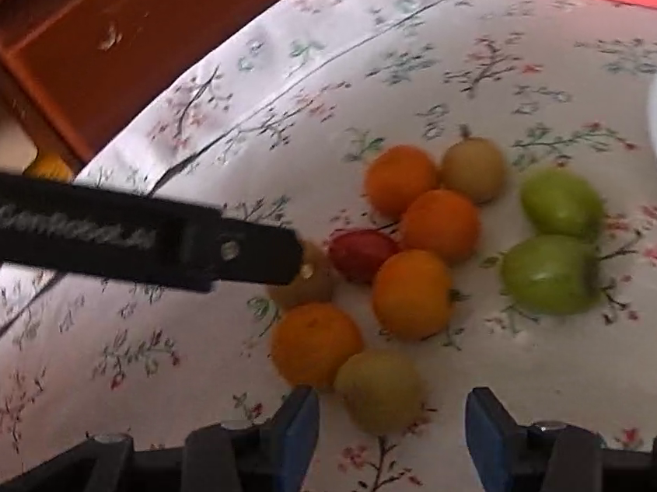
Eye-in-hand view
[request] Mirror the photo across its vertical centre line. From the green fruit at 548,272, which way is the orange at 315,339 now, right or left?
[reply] Right.
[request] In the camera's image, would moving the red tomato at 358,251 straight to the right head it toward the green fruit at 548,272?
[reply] Yes.
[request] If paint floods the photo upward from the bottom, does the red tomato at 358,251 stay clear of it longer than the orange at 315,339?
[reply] Yes.
